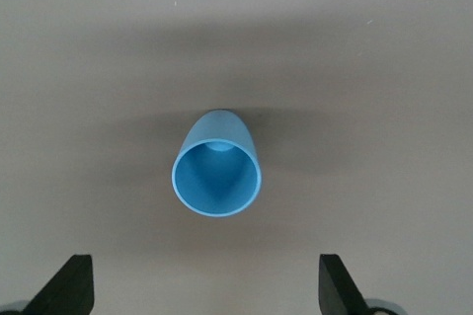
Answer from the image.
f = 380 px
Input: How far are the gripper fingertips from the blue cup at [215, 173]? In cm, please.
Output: 25.2
